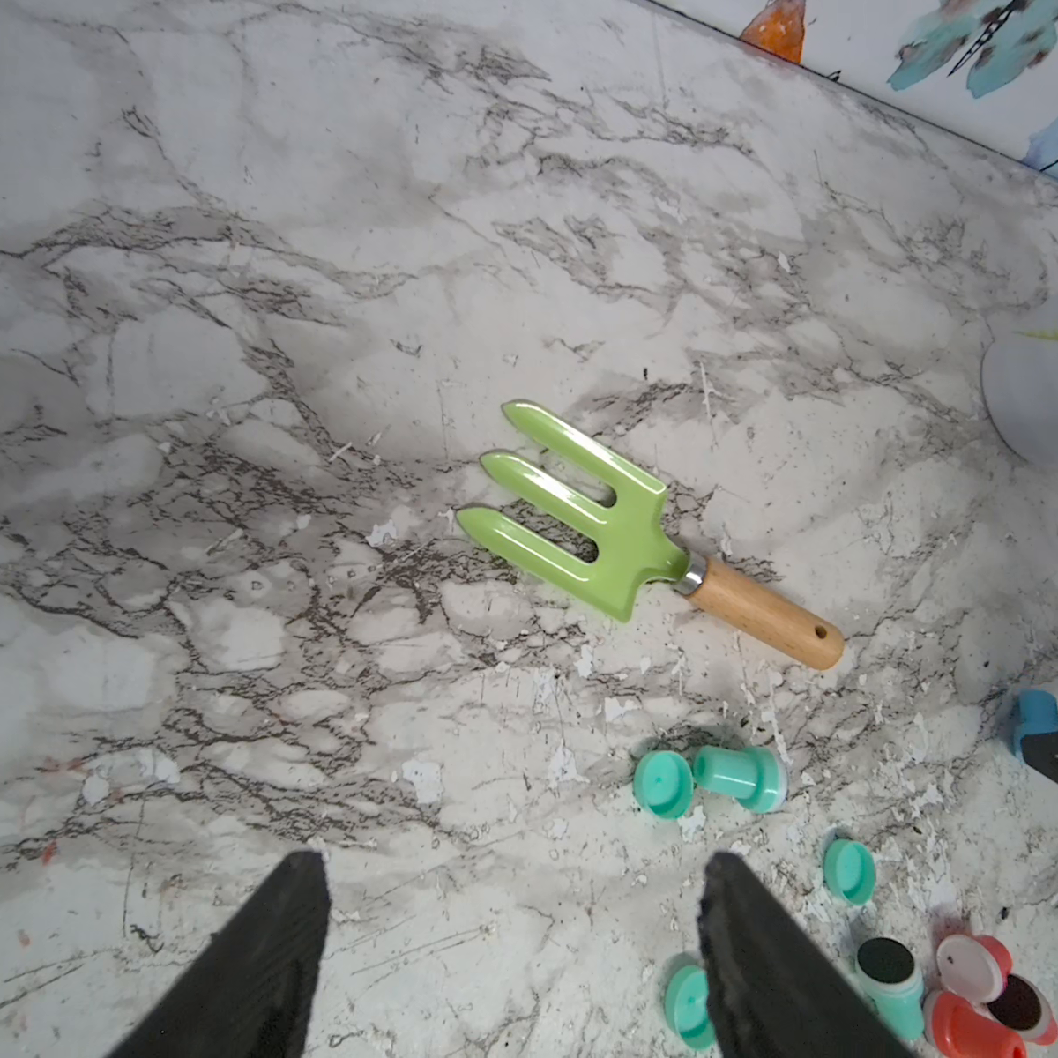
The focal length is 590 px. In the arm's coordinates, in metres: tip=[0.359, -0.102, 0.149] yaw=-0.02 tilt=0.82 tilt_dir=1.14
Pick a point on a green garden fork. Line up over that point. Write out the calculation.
Green garden fork: at (636, 560)
Spot straight below the gripper: (360, 782)
Offset right in the image ≈ 0.118 m
Offset up in the image ≈ 0.086 m
Image right, in the arm's axes = (cos(yaw), sin(yaw)) = (cos(-0.02), sin(-0.02)) = (1.000, -0.020)
Image up, in the arm's axes = (-sin(yaw), cos(yaw)) = (0.020, 1.000)
Move = offset right × image right + offset up × image up = 0.118 × (1.000, -0.020) + 0.086 × (0.020, 1.000) = (0.120, 0.084) m
Target = tip + move = (0.359, -0.102) + (0.120, 0.084) = (0.479, -0.018) m
Distance to move = √(0.120² + 0.084²) = 0.146 m
Lined up before moving (within 0.02 m)? 0.146 ≥ 0.02, so no
